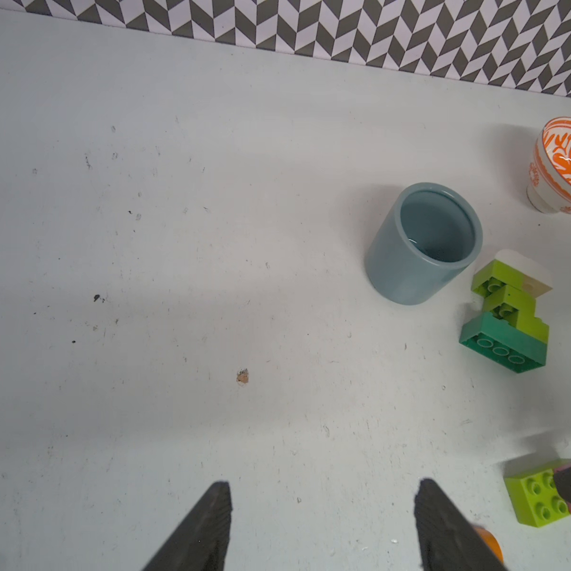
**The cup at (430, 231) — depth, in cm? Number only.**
29.4

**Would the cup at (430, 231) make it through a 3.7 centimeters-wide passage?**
No.

